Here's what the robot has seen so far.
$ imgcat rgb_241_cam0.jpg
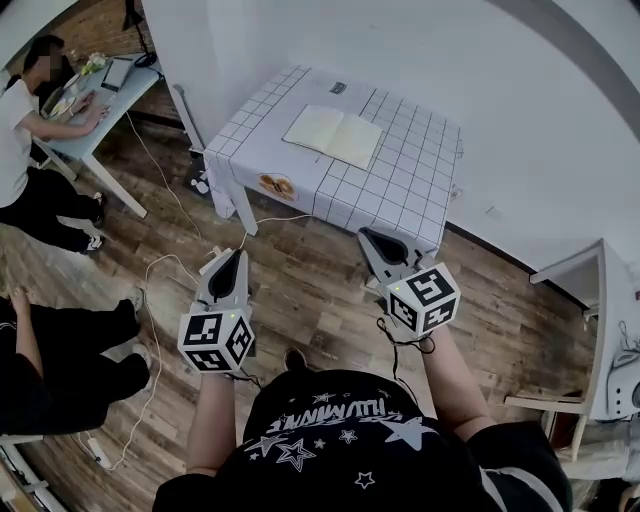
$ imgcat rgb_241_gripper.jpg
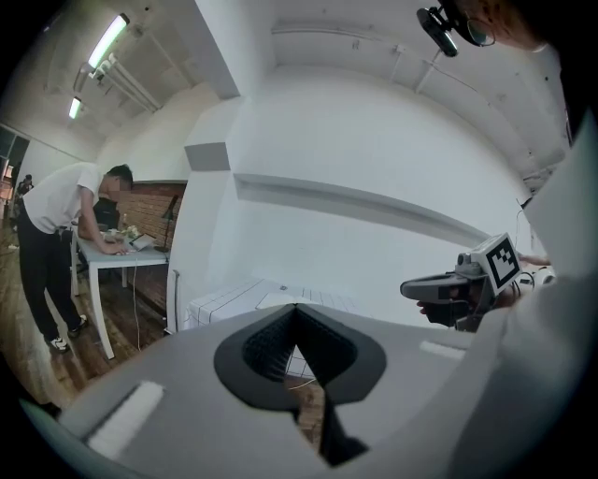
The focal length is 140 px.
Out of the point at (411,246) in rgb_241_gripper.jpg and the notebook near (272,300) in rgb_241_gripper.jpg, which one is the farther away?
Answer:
Depth comparison of the point at (411,246) in rgb_241_gripper.jpg and the notebook near (272,300) in rgb_241_gripper.jpg: the farther is the point at (411,246) in rgb_241_gripper.jpg.
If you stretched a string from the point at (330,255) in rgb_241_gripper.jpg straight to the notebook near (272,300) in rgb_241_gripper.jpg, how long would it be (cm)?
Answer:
Measured in 3D, the distance from the point at (330,255) in rgb_241_gripper.jpg to the notebook near (272,300) in rgb_241_gripper.jpg is 52.1 centimetres.
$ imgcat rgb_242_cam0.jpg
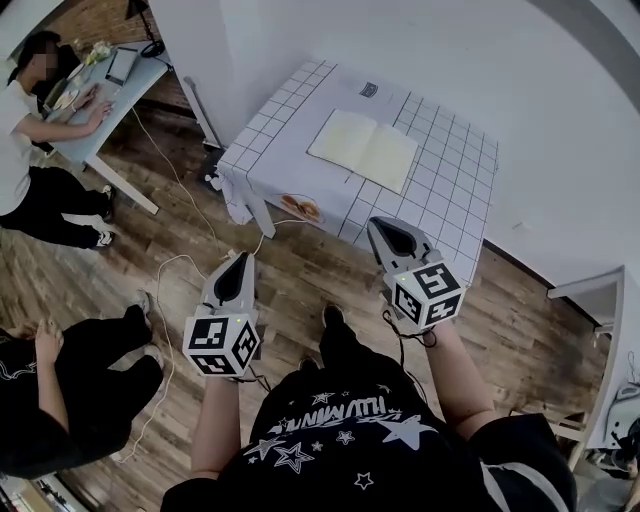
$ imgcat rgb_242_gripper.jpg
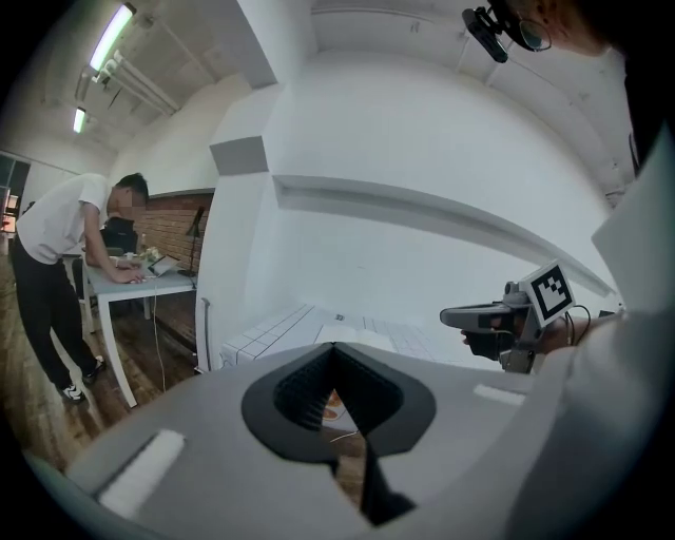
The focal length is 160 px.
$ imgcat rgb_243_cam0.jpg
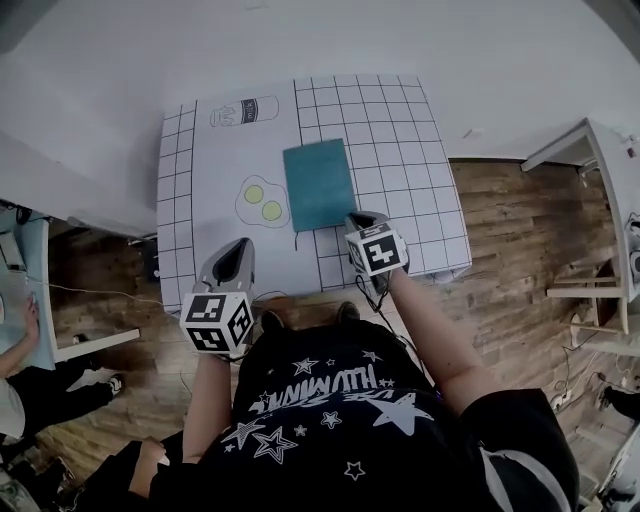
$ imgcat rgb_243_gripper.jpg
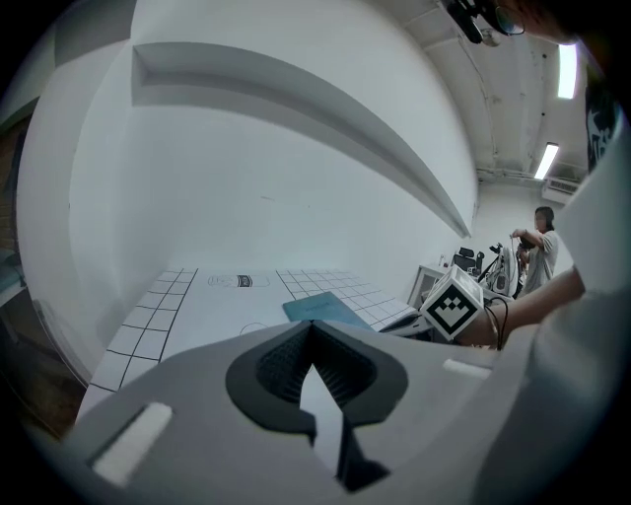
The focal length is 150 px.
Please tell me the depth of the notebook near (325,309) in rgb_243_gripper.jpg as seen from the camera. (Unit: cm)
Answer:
Relative to the camera, the notebook near (325,309) in rgb_243_gripper.jpg sits at a depth of 37.5 centimetres.
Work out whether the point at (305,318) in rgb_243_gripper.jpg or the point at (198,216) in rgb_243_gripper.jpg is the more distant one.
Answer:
Measured from the camera, the farther of the point at (305,318) in rgb_243_gripper.jpg and the point at (198,216) in rgb_243_gripper.jpg is the point at (198,216) in rgb_243_gripper.jpg.
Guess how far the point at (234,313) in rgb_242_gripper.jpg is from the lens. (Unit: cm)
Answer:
The estimated depth of the point at (234,313) in rgb_242_gripper.jpg from the camera is 79.4 centimetres.
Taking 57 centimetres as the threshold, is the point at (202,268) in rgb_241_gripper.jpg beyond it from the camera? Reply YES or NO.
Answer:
YES
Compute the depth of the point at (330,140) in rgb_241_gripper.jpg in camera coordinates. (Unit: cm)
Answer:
Looking through the camera, the point at (330,140) in rgb_241_gripper.jpg is about 88.9 centimetres away.
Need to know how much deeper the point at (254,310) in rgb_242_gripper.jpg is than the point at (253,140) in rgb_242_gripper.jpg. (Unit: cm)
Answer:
Relative to the camera, the point at (254,310) in rgb_242_gripper.jpg is deeper than the point at (253,140) in rgb_242_gripper.jpg by 24.2 centimetres.
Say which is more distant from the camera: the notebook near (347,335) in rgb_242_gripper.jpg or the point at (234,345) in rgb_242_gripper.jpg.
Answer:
Of the notebook near (347,335) in rgb_242_gripper.jpg and the point at (234,345) in rgb_242_gripper.jpg, the one sitting further away is the notebook near (347,335) in rgb_242_gripper.jpg.
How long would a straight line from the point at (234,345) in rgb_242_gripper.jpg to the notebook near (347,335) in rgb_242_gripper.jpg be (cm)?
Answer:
Measured point to point, the point at (234,345) in rgb_242_gripper.jpg and the notebook near (347,335) in rgb_242_gripper.jpg are 40.7 centimetres apart.
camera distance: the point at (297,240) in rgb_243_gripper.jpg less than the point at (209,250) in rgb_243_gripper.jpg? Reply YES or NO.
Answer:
NO
